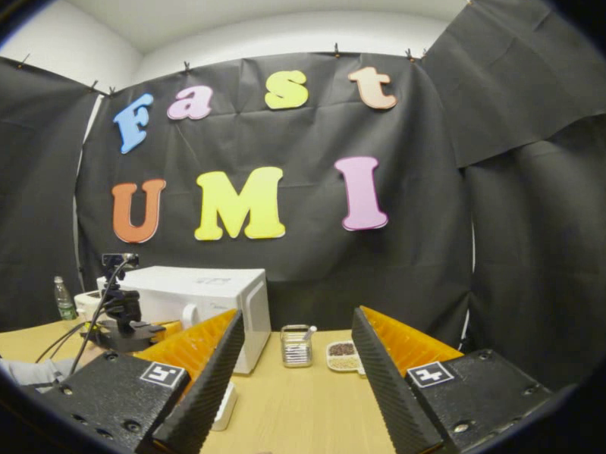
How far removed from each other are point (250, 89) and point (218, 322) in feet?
3.682

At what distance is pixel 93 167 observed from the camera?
81.9 centimetres

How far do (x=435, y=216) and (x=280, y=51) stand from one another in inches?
48.50

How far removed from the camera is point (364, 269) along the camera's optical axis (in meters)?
0.844

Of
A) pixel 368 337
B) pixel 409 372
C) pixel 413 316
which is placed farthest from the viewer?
pixel 413 316

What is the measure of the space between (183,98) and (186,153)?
359 millimetres

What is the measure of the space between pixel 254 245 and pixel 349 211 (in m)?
0.372

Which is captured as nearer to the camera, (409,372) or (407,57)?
(409,372)

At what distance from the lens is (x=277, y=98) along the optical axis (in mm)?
909

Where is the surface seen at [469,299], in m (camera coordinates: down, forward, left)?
(0.340, 0.787, -0.681)

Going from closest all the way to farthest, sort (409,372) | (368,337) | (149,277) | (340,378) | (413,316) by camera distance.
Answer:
1. (409,372)
2. (368,337)
3. (340,378)
4. (149,277)
5. (413,316)

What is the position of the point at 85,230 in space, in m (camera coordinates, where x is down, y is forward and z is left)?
(0.035, 0.786, 0.996)

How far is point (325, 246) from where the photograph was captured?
0.853 m

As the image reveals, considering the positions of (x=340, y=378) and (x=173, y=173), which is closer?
(x=340, y=378)

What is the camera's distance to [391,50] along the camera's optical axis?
0.927 meters

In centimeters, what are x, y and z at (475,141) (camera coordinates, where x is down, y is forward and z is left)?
(-34.9, 68.4, -65.0)

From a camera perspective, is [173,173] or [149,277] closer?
[149,277]

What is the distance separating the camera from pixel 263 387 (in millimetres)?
423

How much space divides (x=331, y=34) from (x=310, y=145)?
0.937 meters

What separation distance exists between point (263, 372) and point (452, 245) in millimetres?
799

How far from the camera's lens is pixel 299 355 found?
21.91 inches

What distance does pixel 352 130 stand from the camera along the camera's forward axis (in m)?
0.871

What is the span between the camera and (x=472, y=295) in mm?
773
